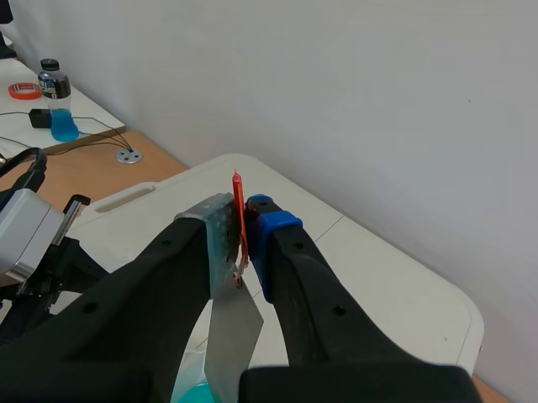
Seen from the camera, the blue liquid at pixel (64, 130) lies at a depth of 945 mm.
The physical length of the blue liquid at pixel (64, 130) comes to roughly 91 mm.
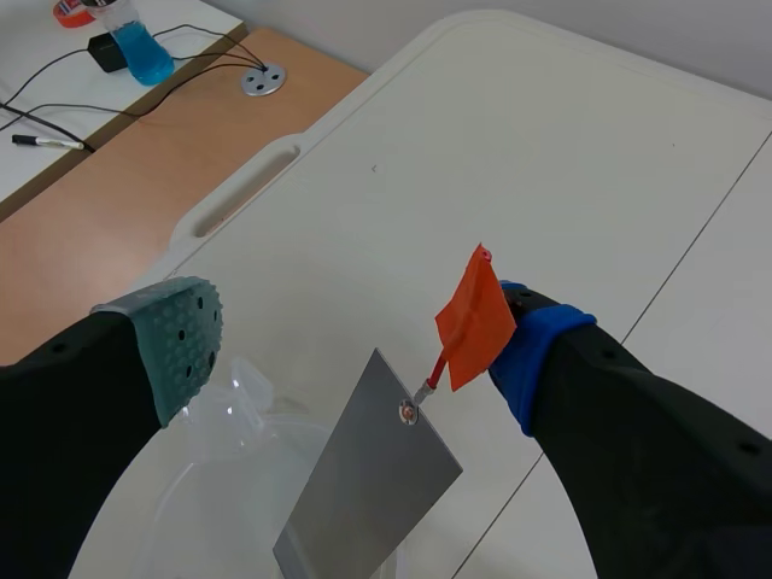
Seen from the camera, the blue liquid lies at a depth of 763 mm.
